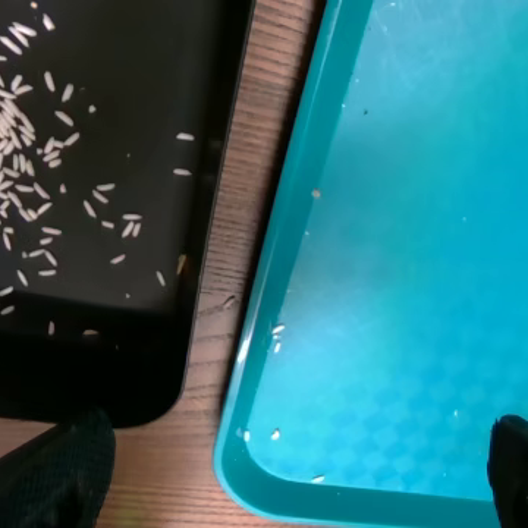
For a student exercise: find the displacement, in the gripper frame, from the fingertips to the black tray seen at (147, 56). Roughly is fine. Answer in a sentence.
Your fingertips get to the black tray seen at (147, 56) if you move the hand 5 centimeters left, 7 centimeters up and 11 centimeters forward.
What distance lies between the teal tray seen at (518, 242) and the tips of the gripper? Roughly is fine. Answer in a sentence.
The Euclidean distance from the gripper fingertips to the teal tray seen at (518, 242) is 16 centimeters.
